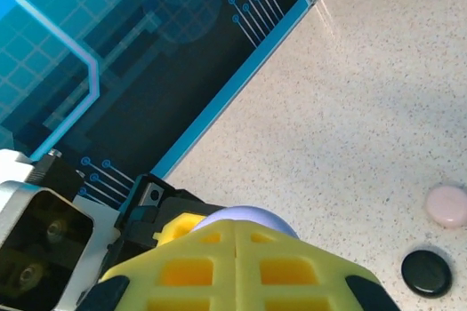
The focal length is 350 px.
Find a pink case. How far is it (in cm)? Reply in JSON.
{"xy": [451, 205], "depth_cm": 39.5}
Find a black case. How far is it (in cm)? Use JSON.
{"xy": [426, 272], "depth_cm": 37.0}
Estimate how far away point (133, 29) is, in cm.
68.2
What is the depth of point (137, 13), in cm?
67.7
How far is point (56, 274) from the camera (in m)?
0.14
